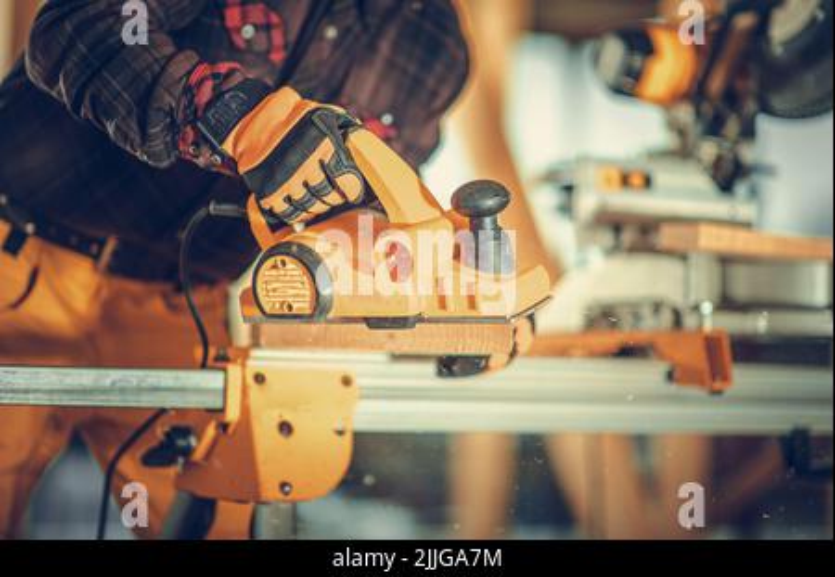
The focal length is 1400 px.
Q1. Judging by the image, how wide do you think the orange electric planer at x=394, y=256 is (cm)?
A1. 18 cm

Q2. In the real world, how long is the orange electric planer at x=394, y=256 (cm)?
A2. 28 cm

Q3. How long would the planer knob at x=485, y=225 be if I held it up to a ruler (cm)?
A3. 9 cm

